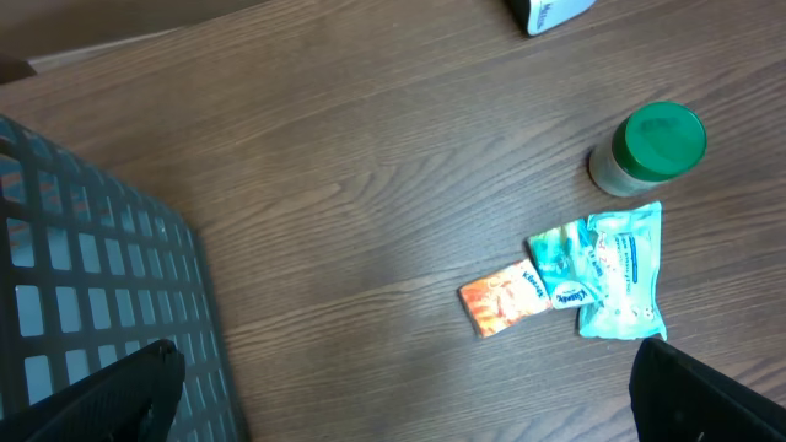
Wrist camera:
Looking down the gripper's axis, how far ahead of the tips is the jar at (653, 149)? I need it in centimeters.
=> around 25.5 cm
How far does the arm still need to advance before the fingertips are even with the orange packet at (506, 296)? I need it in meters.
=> around 0.235 m
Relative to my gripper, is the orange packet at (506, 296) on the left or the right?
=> right
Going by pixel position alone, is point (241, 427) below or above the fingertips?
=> below
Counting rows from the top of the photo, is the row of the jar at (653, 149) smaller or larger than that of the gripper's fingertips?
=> smaller
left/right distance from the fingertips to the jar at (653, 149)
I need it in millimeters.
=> 218 mm to the right
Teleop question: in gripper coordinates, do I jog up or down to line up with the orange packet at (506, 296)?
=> down
